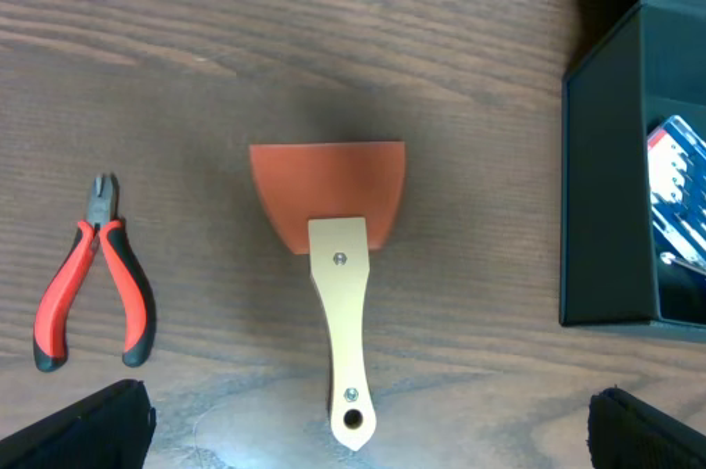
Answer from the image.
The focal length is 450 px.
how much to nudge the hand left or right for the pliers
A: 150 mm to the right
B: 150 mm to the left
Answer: B
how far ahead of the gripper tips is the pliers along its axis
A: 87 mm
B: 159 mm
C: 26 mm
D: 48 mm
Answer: B
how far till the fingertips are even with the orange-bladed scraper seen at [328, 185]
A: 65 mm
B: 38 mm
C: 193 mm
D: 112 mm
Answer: C
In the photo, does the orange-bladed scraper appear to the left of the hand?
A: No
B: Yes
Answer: B
